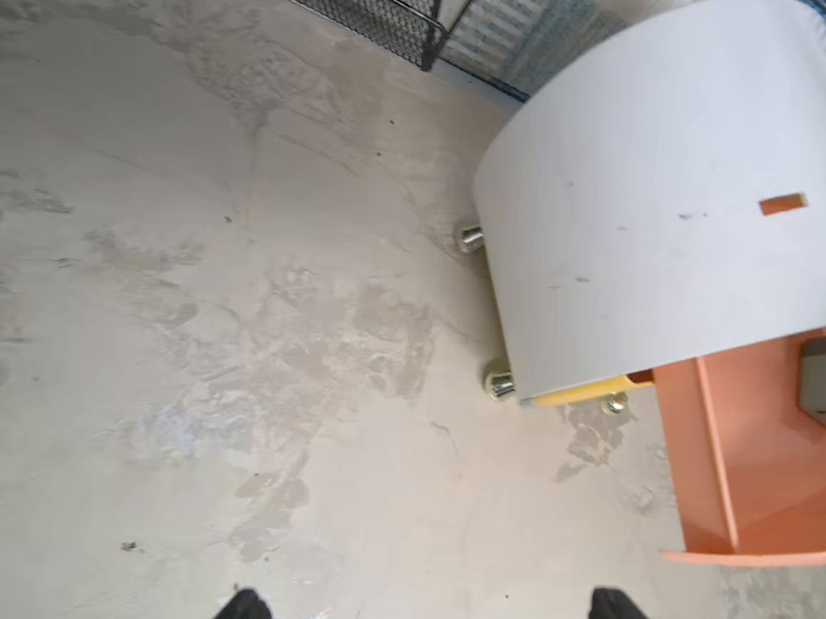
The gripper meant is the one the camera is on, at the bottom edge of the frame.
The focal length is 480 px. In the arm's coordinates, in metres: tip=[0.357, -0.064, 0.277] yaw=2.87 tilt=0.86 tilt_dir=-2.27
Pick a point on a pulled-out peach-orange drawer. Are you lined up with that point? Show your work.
Pulled-out peach-orange drawer: at (792, 491)
Where the gripper would land if it went straight down: (262, 531)
Gap right in the picture ~ 0.274 m
Gap up in the picture ~ 0.022 m
Picture right, in the arm's axes = (cos(yaw), sin(yaw)) = (cos(2.87), sin(2.87)) = (-0.963, 0.268)
Picture up, in the arm's axes = (-sin(yaw), cos(yaw)) = (-0.268, -0.963)
Move = gap right * picture right + gap up * picture up = 0.274 * (-0.963, 0.268) + 0.022 * (-0.268, -0.963) = (-0.270, 0.052) m
New position = tip + move = (0.357, -0.064) + (-0.270, 0.052) = (0.087, -0.012) m
Length of the move = sqrt((-0.270)**2 + 0.052**2) = 0.275 m
Lined up (within 0.02 m)? 0.275 >= 0.02, so no
